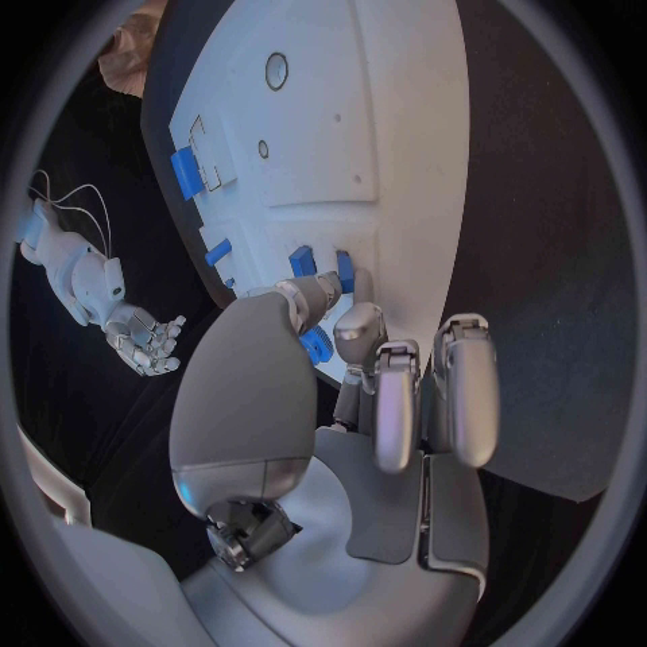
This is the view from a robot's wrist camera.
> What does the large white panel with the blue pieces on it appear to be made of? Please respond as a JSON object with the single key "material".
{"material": "plastic"}
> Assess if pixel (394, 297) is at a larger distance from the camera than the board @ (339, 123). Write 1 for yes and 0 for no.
1
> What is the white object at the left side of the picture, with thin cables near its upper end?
A robotic arm and hand
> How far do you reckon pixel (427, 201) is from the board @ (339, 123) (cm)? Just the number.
6.3
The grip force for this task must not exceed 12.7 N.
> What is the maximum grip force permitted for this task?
12.7 N
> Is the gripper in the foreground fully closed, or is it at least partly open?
At least partly open
